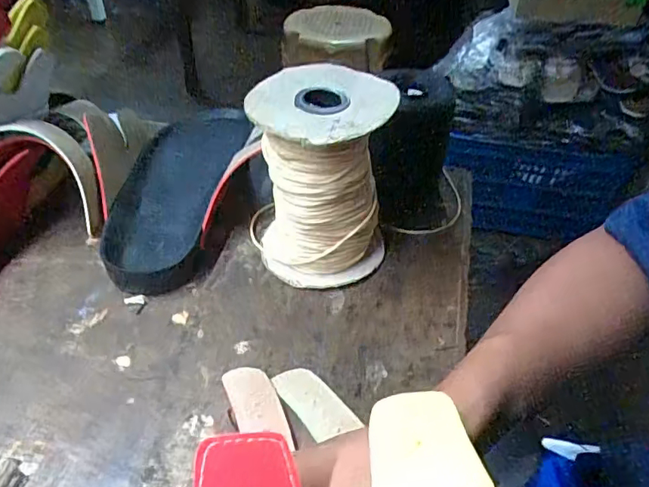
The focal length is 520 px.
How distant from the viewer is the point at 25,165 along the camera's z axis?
0.405 meters

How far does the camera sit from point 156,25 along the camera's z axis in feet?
1.225

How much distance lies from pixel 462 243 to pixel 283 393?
20.7 cm

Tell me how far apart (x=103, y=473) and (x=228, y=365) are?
0.318ft

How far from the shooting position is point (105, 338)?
0.375 m

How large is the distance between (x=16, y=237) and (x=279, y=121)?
9.97 inches

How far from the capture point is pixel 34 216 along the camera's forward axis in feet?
1.441

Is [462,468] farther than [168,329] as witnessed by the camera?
No

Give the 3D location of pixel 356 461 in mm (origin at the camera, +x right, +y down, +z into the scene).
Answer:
(14, 92, 220)

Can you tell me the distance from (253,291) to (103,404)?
0.131 metres

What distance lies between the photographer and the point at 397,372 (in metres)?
0.356

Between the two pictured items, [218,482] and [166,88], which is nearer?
[218,482]

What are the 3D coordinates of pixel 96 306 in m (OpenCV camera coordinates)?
(-0.174, 0.048, 0.395)

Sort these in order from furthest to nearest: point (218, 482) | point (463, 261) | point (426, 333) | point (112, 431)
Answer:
point (463, 261) > point (426, 333) > point (112, 431) > point (218, 482)

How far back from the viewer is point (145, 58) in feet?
1.425

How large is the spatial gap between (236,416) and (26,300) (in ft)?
0.655

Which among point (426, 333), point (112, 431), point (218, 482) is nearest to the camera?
point (218, 482)

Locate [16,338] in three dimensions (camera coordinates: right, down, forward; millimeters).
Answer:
(-222, 68, 375)

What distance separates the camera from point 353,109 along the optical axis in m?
0.344

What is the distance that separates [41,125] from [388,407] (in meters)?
0.338

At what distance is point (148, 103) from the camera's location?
0.507m

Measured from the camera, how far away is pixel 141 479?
1.002 ft

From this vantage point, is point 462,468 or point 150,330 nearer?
point 462,468
